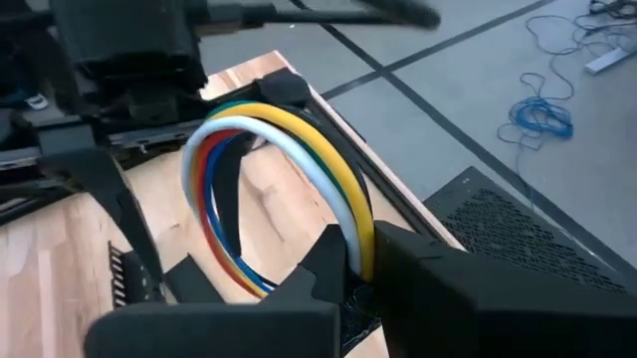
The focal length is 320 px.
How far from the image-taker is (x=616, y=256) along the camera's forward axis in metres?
1.288

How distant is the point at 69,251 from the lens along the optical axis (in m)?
0.528

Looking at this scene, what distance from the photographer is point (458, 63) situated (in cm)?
209.5

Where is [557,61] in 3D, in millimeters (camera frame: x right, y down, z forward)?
(1515, -764, 2034)

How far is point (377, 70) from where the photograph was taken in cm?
210.8

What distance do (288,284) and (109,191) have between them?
0.463 feet

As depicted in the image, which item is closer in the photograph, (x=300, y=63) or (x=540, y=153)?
(x=540, y=153)

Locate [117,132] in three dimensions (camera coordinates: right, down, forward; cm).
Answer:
(-10.9, -2.6, 17.2)

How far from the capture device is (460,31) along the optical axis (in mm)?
2307

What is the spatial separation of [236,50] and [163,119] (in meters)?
2.443

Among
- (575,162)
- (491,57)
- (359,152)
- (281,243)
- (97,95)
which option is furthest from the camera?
(491,57)

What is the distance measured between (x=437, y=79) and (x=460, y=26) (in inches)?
25.82

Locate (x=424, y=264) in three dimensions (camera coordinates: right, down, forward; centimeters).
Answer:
(2.1, 1.6, 6.4)

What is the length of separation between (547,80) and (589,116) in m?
0.341

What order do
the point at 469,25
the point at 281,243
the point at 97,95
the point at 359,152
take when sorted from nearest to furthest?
the point at 97,95 < the point at 281,243 < the point at 359,152 < the point at 469,25

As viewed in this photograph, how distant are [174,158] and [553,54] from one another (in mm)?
2444

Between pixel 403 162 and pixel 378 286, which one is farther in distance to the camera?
pixel 403 162

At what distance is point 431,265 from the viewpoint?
62 mm

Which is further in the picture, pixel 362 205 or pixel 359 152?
pixel 359 152

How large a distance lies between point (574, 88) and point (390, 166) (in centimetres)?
125.6

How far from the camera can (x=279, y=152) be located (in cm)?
61.9

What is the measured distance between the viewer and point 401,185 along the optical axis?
548mm

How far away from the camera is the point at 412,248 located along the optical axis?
7.4 centimetres
